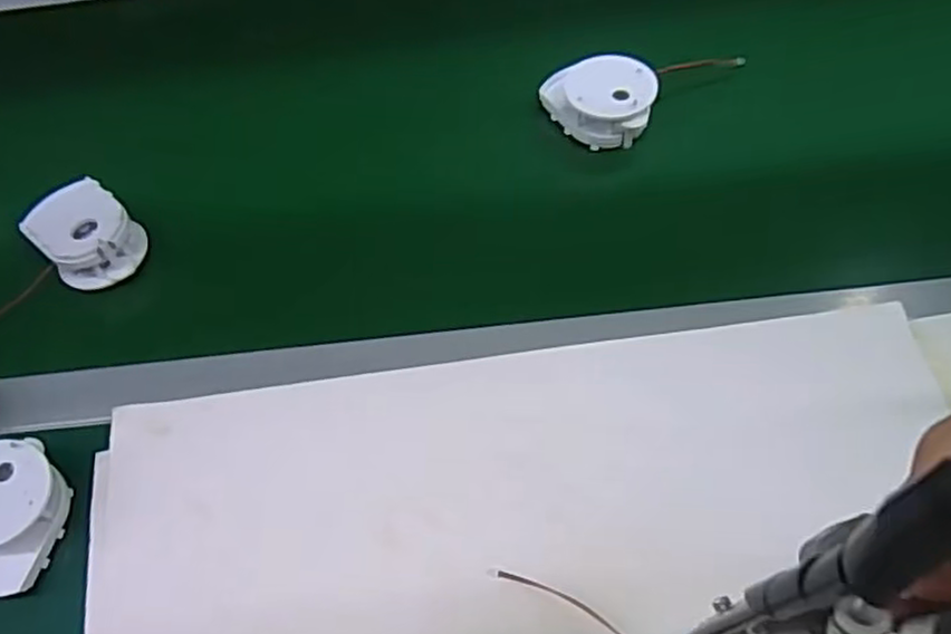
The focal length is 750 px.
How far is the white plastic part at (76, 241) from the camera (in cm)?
52.1
